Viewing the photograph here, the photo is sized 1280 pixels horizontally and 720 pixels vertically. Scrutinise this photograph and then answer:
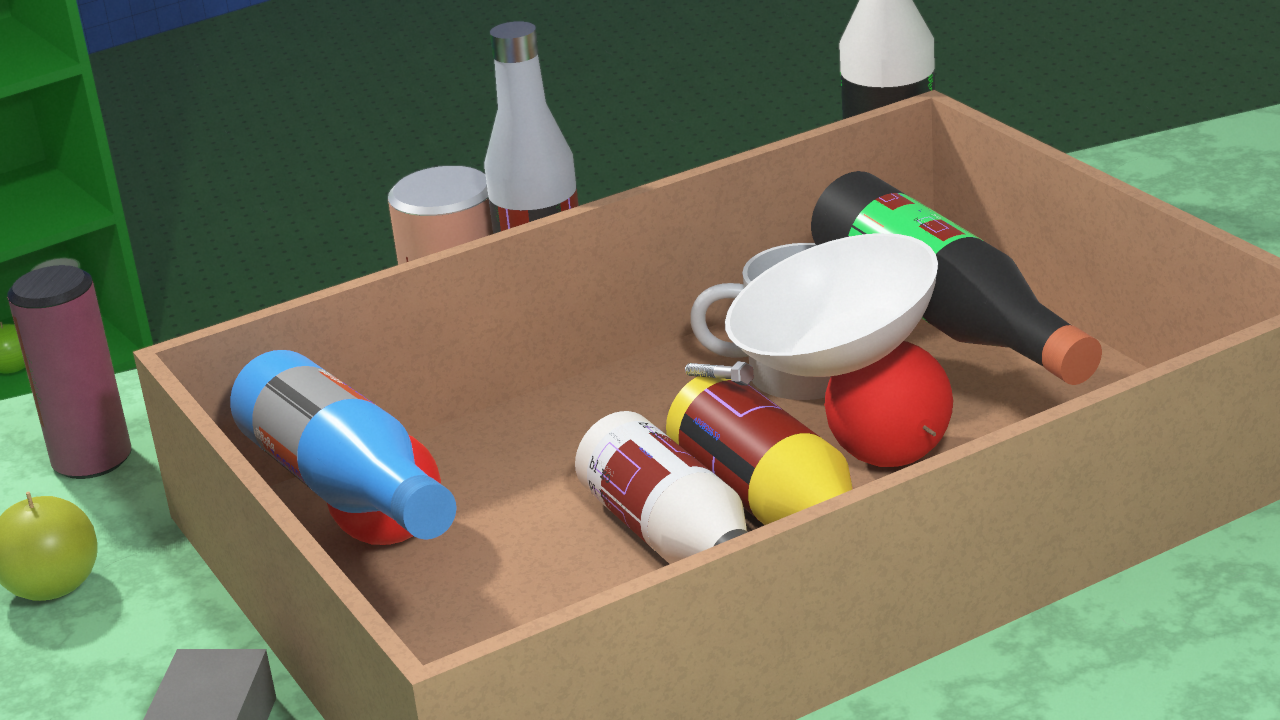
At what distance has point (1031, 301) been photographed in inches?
50.65

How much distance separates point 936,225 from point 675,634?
0.372 m

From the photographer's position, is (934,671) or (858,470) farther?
(858,470)

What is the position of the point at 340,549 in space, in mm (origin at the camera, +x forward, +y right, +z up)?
(1334, -182, -115)

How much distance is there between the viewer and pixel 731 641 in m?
1.114

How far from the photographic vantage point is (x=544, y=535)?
1328mm

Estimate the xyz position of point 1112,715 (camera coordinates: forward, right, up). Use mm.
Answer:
(1142, 245, -185)

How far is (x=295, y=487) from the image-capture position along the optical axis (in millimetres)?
1400

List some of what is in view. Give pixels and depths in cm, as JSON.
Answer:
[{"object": "bolt", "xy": [732, 373], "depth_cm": 131.5}]

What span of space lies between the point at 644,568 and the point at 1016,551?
0.223m

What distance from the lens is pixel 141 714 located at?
121.4cm

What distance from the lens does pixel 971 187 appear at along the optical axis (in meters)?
1.549

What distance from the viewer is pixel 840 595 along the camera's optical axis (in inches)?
44.93

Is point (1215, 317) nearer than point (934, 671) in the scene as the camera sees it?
No

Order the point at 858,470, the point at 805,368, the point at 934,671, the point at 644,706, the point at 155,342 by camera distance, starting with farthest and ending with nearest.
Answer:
the point at 155,342 > the point at 858,470 > the point at 805,368 > the point at 934,671 > the point at 644,706

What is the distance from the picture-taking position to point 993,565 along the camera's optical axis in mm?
1193

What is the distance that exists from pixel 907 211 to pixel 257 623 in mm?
467

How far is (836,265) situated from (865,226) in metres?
0.033
